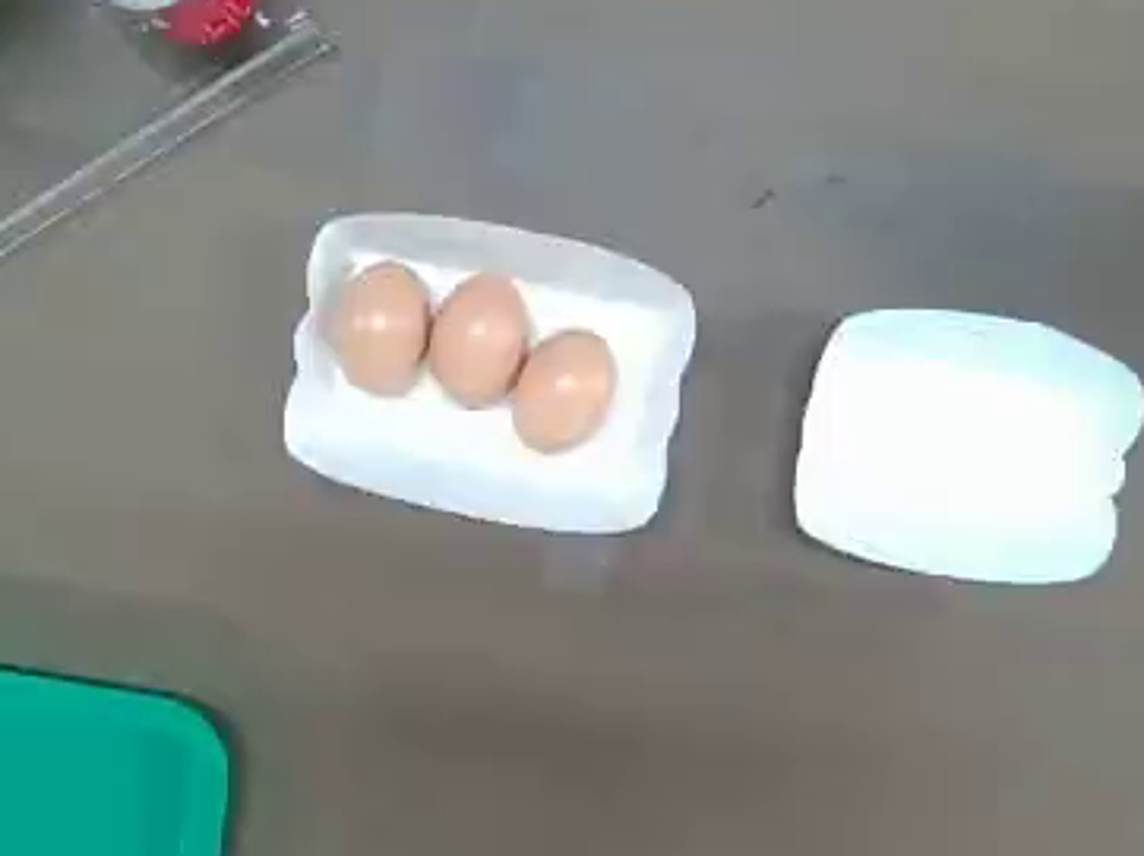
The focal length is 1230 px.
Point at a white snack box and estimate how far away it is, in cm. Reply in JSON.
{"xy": [968, 450], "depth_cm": 54.8}
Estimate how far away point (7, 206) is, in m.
0.555
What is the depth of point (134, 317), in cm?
56.4
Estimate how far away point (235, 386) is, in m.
0.570
